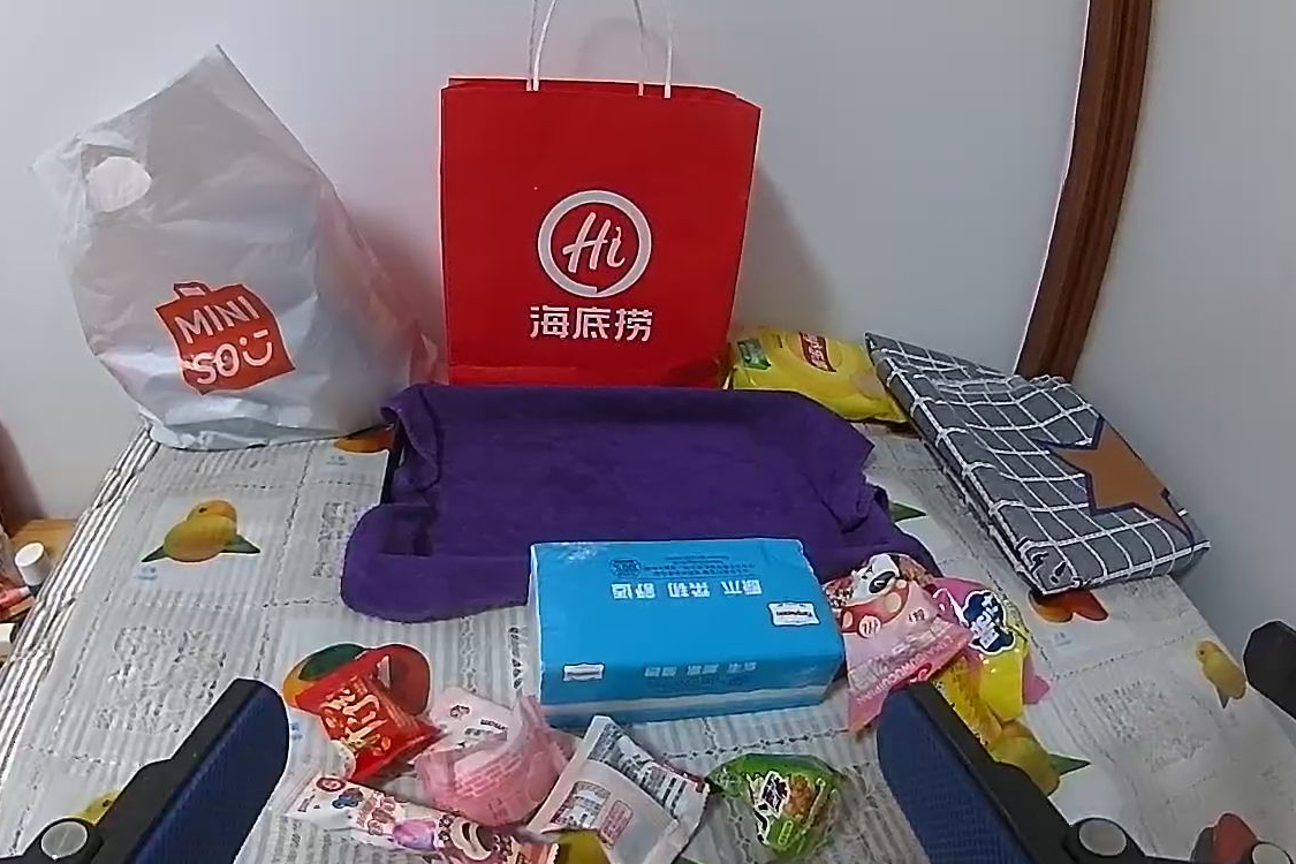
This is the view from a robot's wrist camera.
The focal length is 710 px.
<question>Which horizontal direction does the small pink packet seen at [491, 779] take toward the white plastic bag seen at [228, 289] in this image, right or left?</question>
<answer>Left.</answer>
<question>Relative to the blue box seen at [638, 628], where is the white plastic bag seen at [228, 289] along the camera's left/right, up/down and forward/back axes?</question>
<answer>Left 27.6 centimeters / up 20.6 centimeters / forward 10.3 centimeters.</answer>
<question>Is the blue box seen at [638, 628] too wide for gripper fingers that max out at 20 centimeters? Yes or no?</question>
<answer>No.</answer>
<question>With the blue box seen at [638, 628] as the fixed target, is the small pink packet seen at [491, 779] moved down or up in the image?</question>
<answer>Up.</answer>
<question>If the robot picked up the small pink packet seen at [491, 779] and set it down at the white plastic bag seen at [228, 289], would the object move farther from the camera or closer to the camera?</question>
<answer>Farther.</answer>
